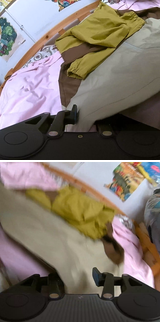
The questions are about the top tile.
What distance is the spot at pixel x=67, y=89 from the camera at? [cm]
Roughly 29.1 cm.
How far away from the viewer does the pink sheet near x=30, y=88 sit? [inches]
Roughly 13.0 in.
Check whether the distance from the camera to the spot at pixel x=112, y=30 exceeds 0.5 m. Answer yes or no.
No.
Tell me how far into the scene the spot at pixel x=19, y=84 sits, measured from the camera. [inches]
Roughly 13.1 in.
